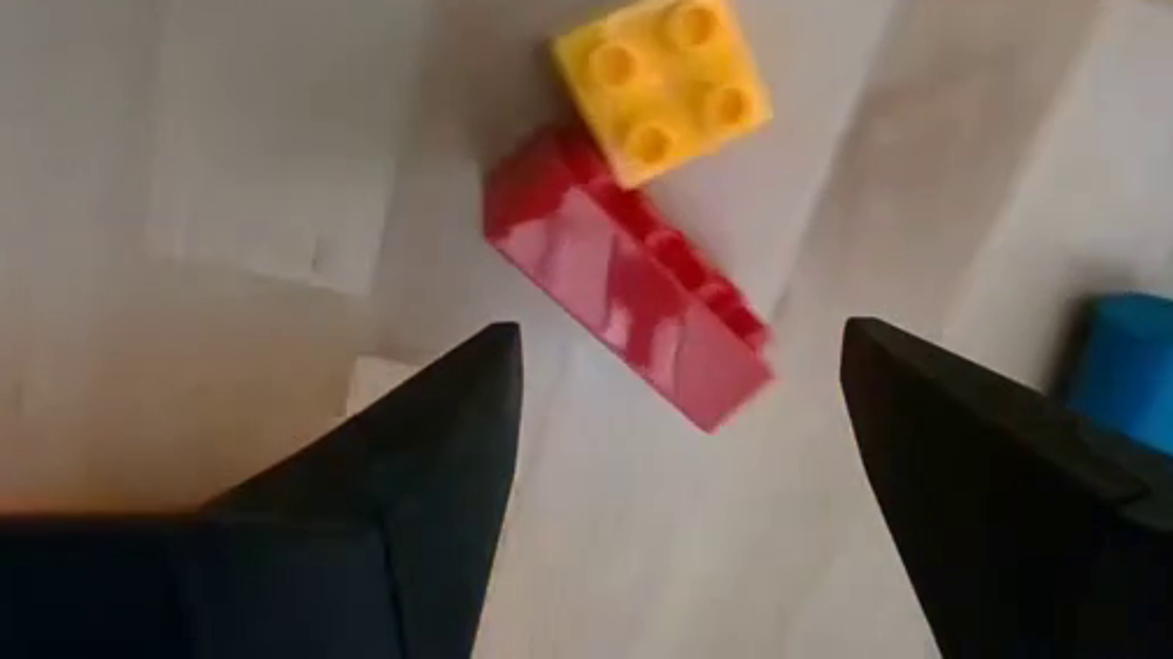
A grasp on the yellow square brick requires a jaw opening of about 0.032 metres.
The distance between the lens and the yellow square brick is 0.140 metres.
